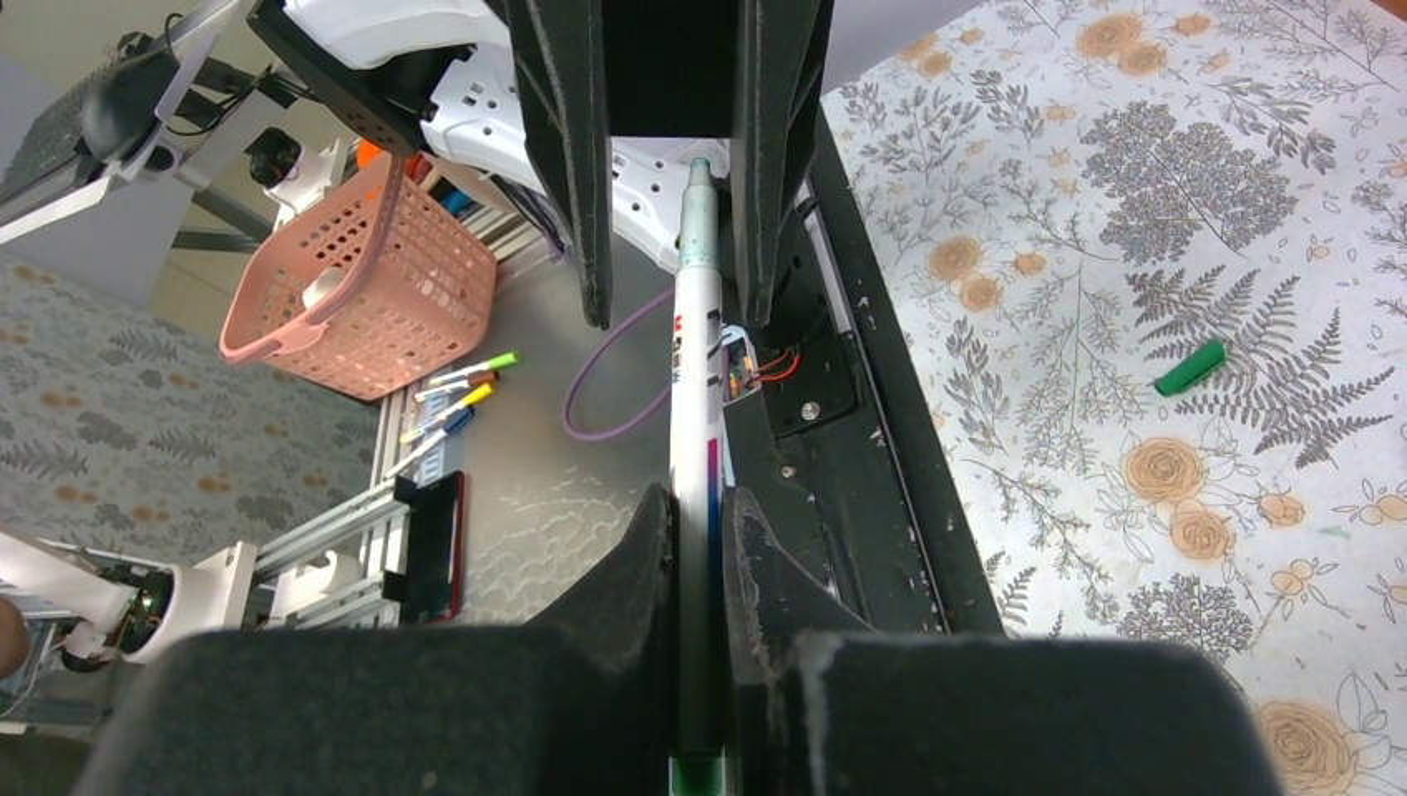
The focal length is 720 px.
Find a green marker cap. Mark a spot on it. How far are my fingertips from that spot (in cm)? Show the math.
Where the fingertips would meet: at (706, 494), depth ≈ 14.9 cm
Green marker cap: at (1193, 368), depth ≈ 41.9 cm
Ahead = object depth - fingertip depth = 41.9 - 14.9 = 27.0 cm
Right of the fingertips ≈ 28.6 cm
Down from the fingertips ≈ -4.0 cm
Distance = √(ahead² + right² + down²) = √(27.0² + 28.6² + (-4.0)²) = 39.5 cm
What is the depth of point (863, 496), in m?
0.503
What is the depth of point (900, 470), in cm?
50.1
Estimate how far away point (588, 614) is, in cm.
8.0
